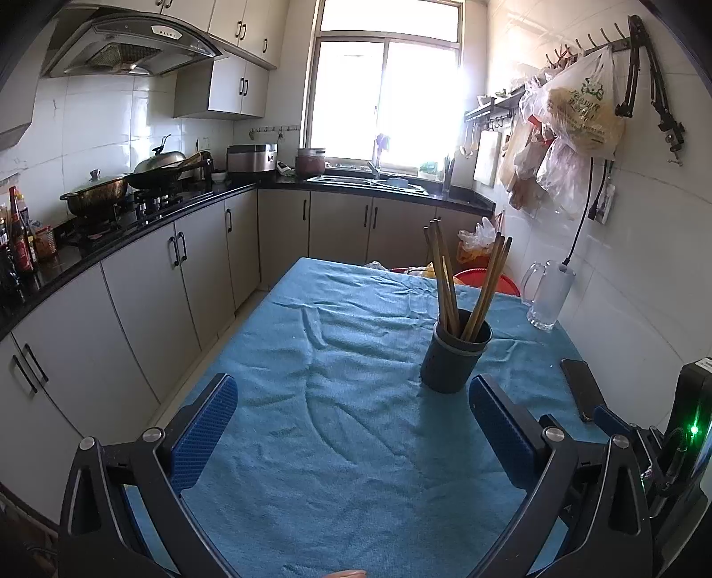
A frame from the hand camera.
| closer one (point <136, 170>, point <237, 324>) | Point <136, 170> |
| point <165, 230> vs point <281, 89> closest | Point <165, 230> |
| point <376, 130> range from camera | 1.83 meters |
| point <318, 83> distance to camera | 1.69 meters |
| point <278, 128> depth from viewpoint | 1.81 meters |
| distance point <318, 83> to point <165, 230> | 1.73 meters |
| point <278, 128> to point <281, 89> dist | 0.34 meters |
